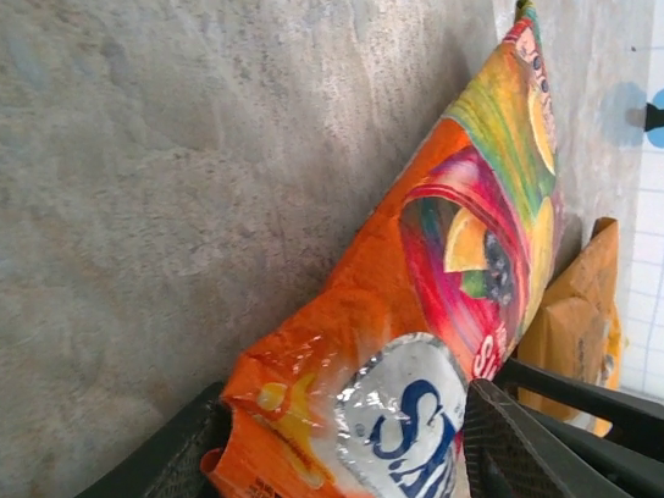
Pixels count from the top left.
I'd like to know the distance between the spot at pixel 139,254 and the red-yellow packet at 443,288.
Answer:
Best guess: 6.4 centimeters.
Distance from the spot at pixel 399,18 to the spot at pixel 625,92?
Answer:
Best guess: 36.2 centimeters.
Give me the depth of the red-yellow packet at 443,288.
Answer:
Depth: 10.8 centimeters.
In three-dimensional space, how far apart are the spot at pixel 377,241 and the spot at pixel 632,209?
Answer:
Approximately 58.1 centimeters.
